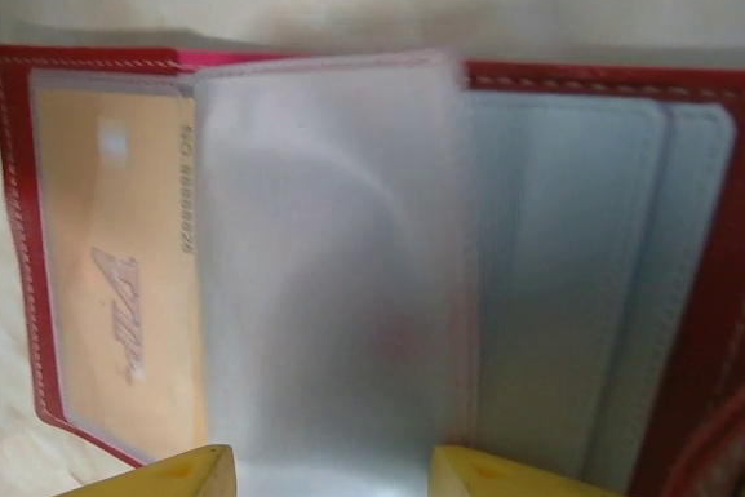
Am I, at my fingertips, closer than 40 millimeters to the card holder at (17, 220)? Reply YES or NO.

NO

